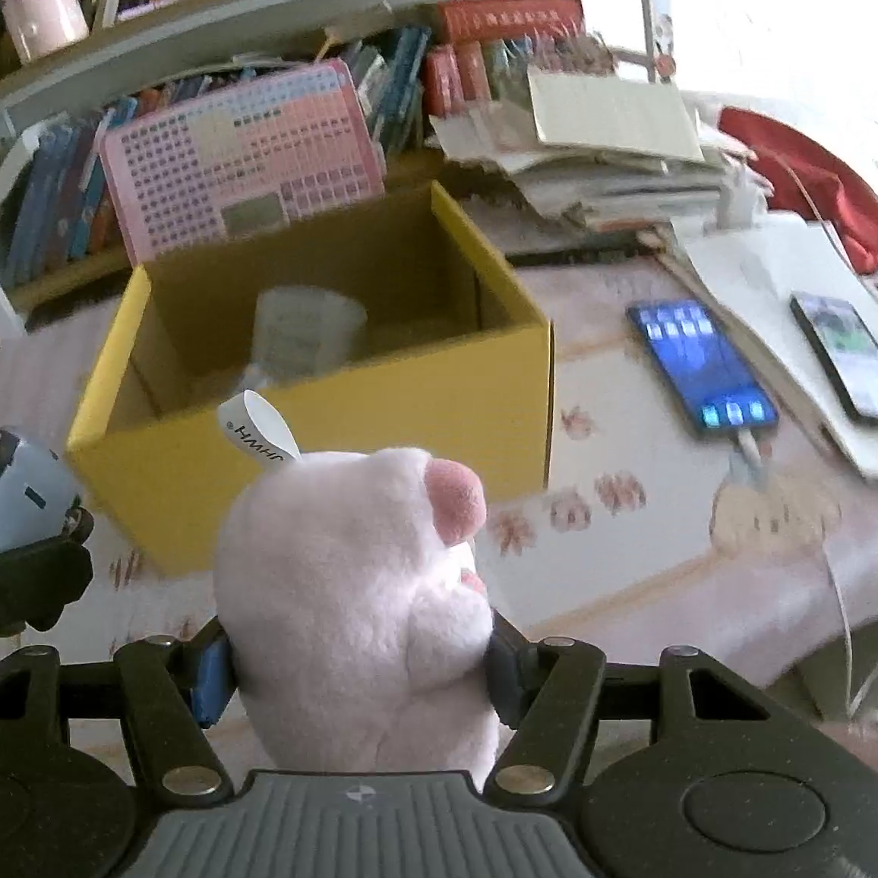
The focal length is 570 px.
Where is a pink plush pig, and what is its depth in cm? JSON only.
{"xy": [352, 607], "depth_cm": 10.5}
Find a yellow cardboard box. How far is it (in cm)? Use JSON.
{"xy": [453, 371], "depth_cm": 24.5}
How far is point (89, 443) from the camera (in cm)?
24.5
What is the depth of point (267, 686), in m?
0.108
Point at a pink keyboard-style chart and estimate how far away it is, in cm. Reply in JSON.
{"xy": [268, 151], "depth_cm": 57.0}
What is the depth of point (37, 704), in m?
0.067
